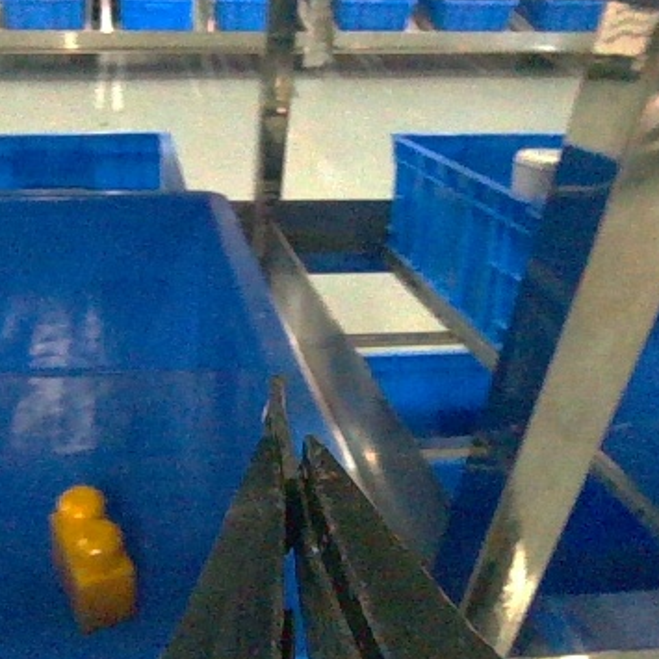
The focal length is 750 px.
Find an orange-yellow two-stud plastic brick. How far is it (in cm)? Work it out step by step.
Pixel: (97, 570)
Endpoints: (67, 491), (115, 622)
Size in pixels = √((115 - 67)² + (622 - 491)²) = 140 px
Real size ≈ 8.1 cm
Distance = focal length × real size / size in pixels = 750 × 8.1 / 140 = 43.4 cm
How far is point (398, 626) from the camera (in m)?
0.067
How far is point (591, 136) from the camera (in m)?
0.261
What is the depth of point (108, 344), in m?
0.666
